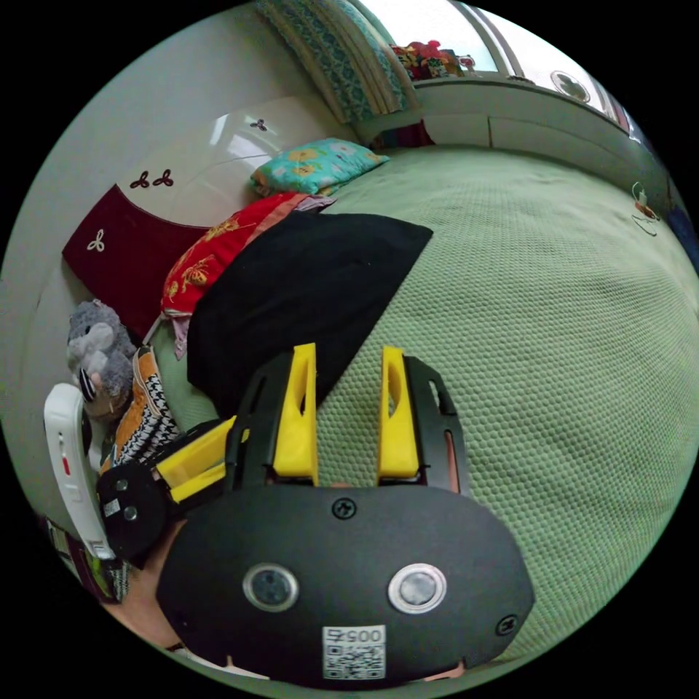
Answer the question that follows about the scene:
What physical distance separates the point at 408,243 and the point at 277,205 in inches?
18.41

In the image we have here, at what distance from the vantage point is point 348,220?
11.22 inches

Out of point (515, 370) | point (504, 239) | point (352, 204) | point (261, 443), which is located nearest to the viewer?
point (261, 443)

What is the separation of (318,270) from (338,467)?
0.22m

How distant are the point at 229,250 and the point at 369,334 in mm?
466

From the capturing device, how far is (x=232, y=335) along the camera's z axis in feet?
0.77

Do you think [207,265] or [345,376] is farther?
[207,265]

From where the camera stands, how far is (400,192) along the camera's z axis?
410 millimetres

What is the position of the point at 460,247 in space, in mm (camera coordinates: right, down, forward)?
(144, -141, 229)

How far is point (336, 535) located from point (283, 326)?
0.21m

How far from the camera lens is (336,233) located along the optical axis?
26.5 cm

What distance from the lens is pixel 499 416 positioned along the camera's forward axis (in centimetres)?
13.1

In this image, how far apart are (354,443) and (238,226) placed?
58.9 cm

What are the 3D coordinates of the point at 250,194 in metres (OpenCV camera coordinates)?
(-0.423, -0.662, 0.630)

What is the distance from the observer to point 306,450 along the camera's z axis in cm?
6.5

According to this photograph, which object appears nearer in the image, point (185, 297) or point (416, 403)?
point (416, 403)

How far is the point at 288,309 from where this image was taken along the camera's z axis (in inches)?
8.83

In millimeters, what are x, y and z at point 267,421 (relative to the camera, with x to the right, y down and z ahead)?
(-33, 26, 72)

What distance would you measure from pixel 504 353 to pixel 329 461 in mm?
185

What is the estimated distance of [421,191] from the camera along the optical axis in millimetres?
374

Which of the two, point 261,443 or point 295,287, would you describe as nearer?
point 261,443

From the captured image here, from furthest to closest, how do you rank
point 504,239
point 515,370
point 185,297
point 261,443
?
point 185,297 → point 504,239 → point 515,370 → point 261,443

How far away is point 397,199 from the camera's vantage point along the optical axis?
384 mm
